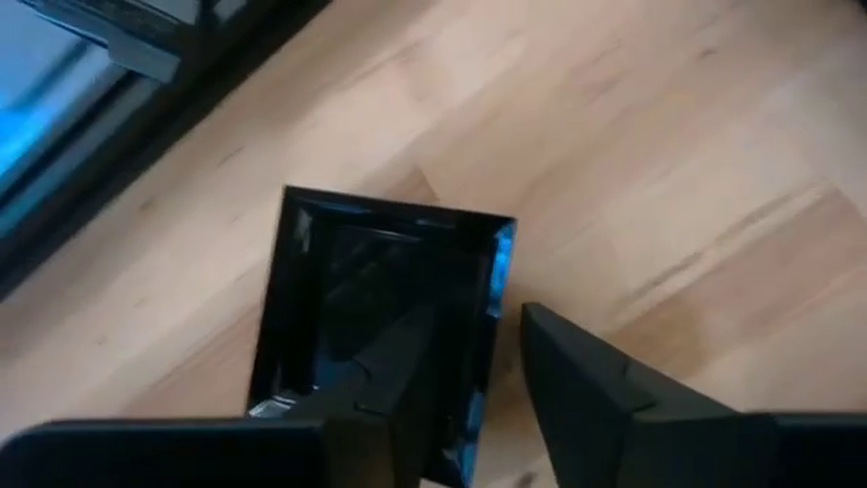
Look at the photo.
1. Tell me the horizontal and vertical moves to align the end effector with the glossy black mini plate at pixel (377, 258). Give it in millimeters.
28 mm to the left, 12 mm up
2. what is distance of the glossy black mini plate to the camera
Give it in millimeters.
roughly 116 mm
